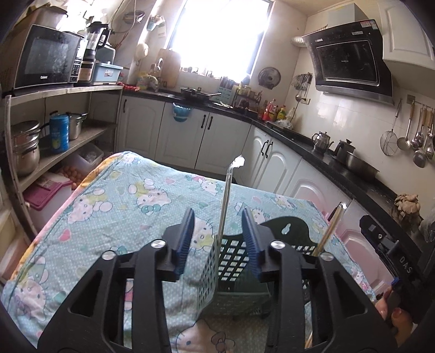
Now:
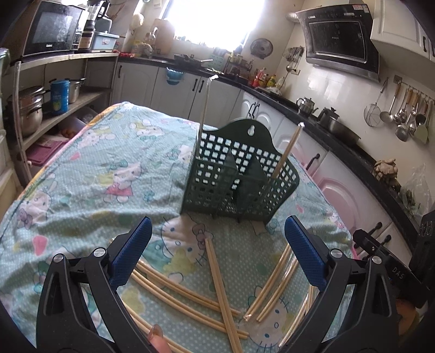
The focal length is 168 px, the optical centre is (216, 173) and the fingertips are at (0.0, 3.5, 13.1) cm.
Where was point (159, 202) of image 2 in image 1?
[170, 310]
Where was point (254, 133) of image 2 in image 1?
[289, 230]
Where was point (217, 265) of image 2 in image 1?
out of view
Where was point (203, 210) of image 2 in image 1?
[223, 316]
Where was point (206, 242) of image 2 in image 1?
[227, 351]
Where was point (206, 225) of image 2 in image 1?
[227, 332]
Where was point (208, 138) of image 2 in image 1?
[229, 244]
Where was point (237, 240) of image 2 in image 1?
[260, 342]
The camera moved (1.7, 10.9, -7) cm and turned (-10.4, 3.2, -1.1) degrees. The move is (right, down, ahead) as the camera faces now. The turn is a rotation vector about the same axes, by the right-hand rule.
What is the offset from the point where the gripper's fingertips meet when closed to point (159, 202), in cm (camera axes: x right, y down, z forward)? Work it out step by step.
In image 1: (170, 310)
Lens distortion: too large to triangulate
Depth by eye ≈ 26.7 cm
Right of the camera ≈ -9.7 cm
Down from the camera ≈ 4.8 cm
Offset = (right, down, depth) - fingertips = (-9.7, 4.8, 26.7) - (0.0, 3.5, 13.1) = (-9.7, 1.3, 13.6) cm
Would the fingertips close on that exact spot? no
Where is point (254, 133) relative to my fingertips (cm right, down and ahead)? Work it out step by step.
In image 1: (289, 230)
Lens distortion: too large to triangulate
Depth by eye ≈ 28.0 cm
Right of the camera ≈ 6.4 cm
Down from the camera ≈ -7.0 cm
Offset = (right, down, depth) - fingertips = (6.4, -7.0, 28.0) - (0.0, 3.5, 13.1) = (6.4, -10.5, 14.9) cm
Would the fingertips close on that exact spot? no
